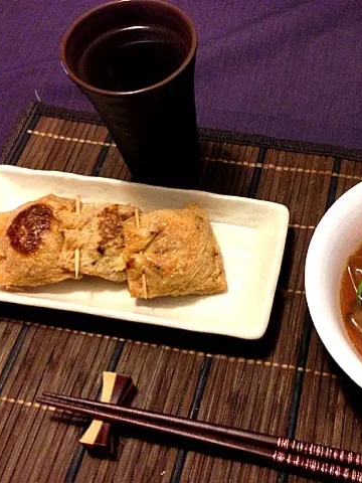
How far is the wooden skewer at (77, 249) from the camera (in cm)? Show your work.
Endpoints: (78, 196), (77, 279)
True span ≈ 5.6 cm
Span in the image = sqrt((78 - 77)^2 + (279 - 196)^2) = 83 px
Focal length ≈ 610 px
Depth = focal length * true span / span in the image = 610 * 5.6 / 83 = 41.2 cm
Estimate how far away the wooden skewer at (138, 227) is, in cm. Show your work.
Endpoints: (137, 209), (144, 298)
True span ≈ 6.0 cm
Span in the image = sqrt((144 - 137)^2 + (298 - 209)^2) = 89 px
Depth = focal length * true span / span in the image = 610 * 6.0 / 89 = 41.1 cm
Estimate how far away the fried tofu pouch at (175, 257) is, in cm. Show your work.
Endpoints: (123, 257), (222, 256)
True span ≈ 6.7 cm
Span in the image = sqrt((222 - 123)^2 + (257 - 256)^2) = 99 px
Depth = focal length * true span / span in the image = 610 * 6.7 / 99 = 41.3 cm
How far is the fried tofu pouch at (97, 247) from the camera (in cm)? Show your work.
Endpoints: (113, 203), (114, 282)
True span ≈ 5.4 cm
Span in the image = sqrt((114 - 113)^2 + (282 - 203)^2) = 79 px
Depth = focal length * true span / span in the image = 610 * 5.4 / 79 = 41.7 cm
